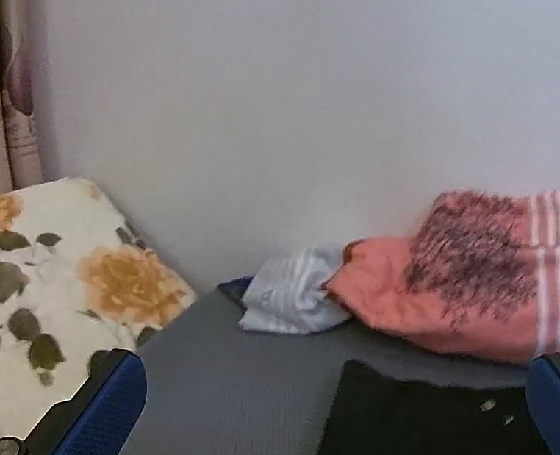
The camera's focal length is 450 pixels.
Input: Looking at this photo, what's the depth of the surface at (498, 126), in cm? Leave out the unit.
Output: 56.4
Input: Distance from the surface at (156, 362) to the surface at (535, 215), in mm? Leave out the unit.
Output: 549
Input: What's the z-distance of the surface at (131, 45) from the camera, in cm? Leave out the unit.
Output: 74.9
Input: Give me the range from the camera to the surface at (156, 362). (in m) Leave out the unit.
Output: 0.563
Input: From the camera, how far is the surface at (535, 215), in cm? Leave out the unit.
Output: 54.4
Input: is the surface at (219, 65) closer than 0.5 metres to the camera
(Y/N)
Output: N
